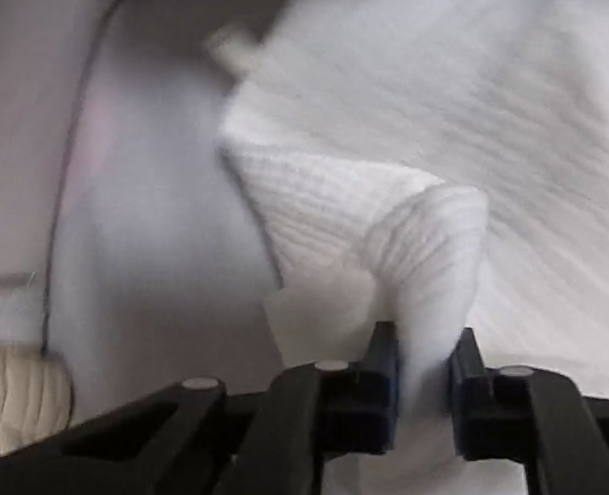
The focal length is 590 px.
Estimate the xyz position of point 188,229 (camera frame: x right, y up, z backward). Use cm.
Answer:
(-4.6, 0.6, -23.2)

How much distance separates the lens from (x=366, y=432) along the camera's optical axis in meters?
0.095

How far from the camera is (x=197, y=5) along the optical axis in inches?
9.85

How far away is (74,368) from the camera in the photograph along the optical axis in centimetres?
22.7

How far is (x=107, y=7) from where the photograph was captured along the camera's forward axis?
0.830 feet

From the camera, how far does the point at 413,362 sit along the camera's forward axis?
0.397ft

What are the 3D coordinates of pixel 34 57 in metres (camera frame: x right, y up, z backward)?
(-0.129, 0.082, -0.249)

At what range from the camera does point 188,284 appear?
8.99 inches

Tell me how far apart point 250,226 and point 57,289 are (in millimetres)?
86

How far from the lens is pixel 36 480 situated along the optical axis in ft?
0.217

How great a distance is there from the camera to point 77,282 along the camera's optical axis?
0.762 feet

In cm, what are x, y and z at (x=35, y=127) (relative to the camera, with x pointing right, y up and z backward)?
(-12.1, 4.9, -24.4)

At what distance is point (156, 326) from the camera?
227 mm
